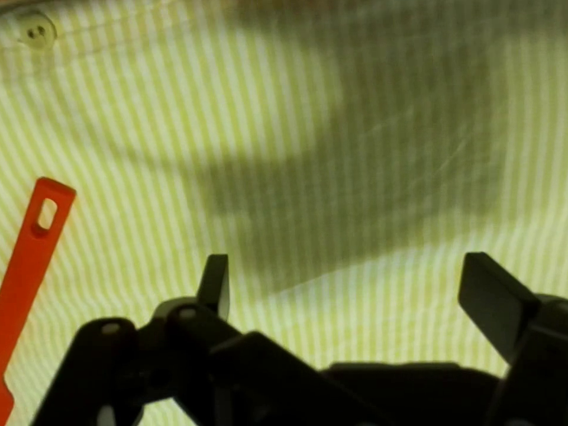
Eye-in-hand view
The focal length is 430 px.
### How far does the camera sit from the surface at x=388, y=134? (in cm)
22.1

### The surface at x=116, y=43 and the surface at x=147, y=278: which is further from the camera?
surface at x=147, y=278

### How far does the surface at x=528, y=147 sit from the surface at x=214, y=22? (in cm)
16.6

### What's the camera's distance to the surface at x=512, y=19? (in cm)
19.9

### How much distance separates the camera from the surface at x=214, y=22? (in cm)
19.8

